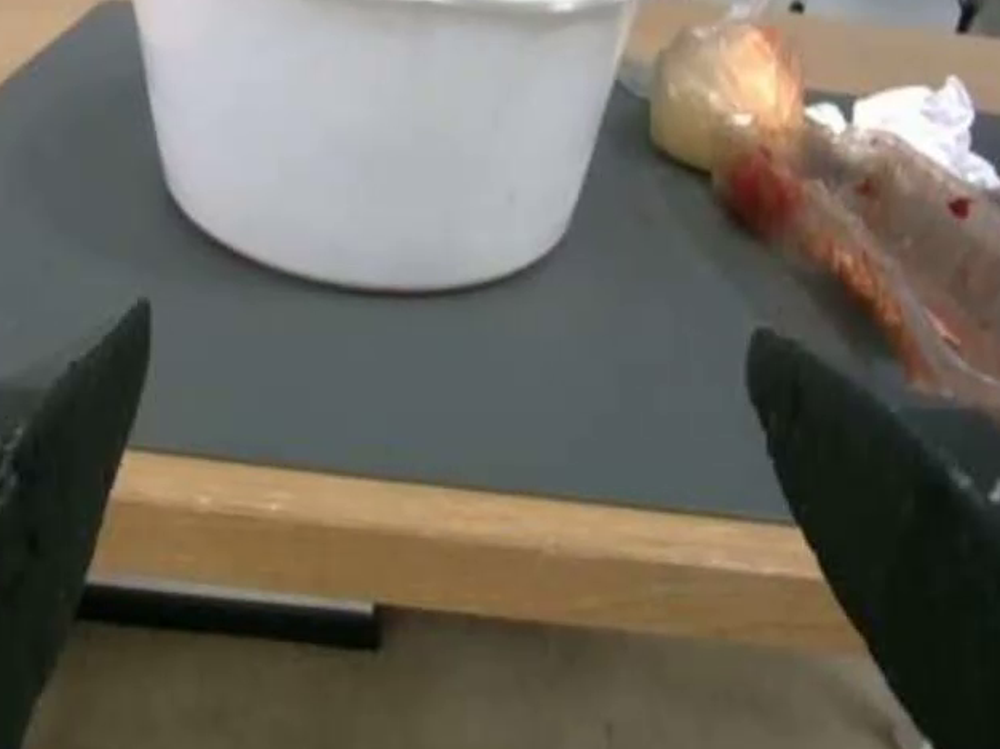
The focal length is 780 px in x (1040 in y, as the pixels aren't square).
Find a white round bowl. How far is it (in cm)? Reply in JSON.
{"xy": [379, 77], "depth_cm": 25.3}
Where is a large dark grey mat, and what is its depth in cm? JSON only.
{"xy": [21, 267], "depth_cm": 29.5}
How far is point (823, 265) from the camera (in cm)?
34.0
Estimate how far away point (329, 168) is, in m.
0.27
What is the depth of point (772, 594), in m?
0.23
